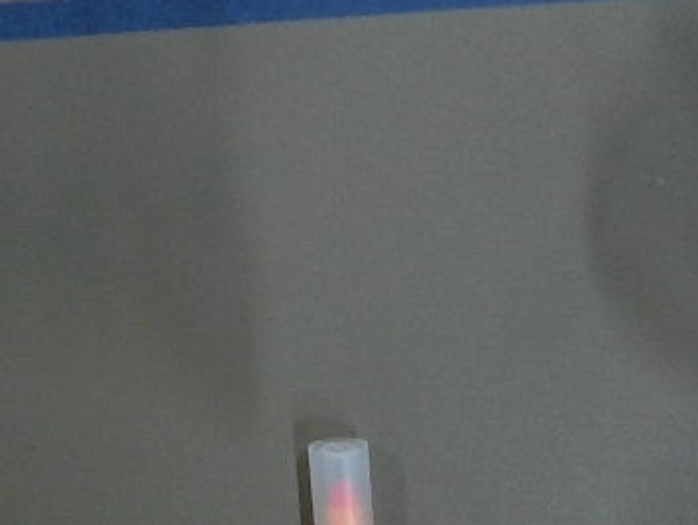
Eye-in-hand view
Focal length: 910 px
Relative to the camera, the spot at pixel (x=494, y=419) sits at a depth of 25 centimetres.
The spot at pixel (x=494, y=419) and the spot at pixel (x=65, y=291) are 12 centimetres apart.
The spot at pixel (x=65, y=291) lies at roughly 24 centimetres from the camera.
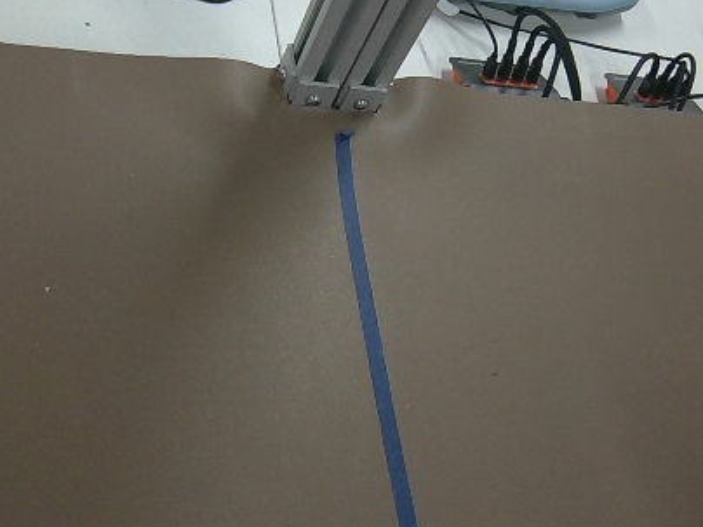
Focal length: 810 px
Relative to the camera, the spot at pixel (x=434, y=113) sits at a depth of 56 centimetres.
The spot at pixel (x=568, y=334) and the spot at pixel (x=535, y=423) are 7 centimetres apart.
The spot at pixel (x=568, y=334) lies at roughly 51 centimetres from the camera.
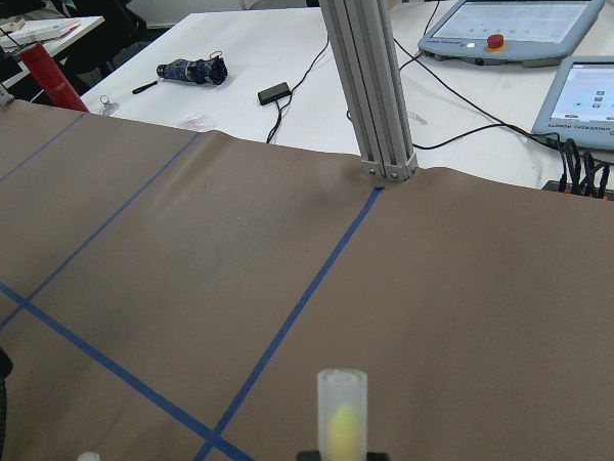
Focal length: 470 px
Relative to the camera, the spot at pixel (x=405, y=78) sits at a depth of 97 centimetres.
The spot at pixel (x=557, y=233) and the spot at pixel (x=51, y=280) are 67 centimetres apart.
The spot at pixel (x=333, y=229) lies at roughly 59 centimetres from the camera.
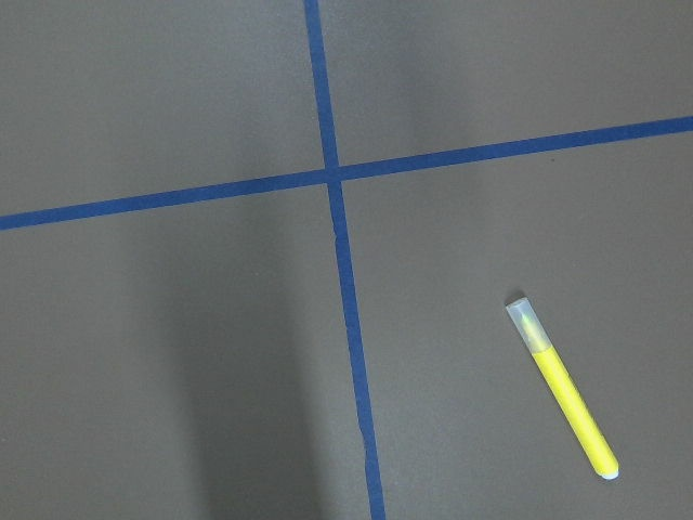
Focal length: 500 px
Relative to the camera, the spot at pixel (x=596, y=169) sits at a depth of 35 centimetres.
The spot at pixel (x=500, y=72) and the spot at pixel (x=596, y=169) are 9 centimetres apart.
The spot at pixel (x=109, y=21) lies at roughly 36 centimetres from the camera.
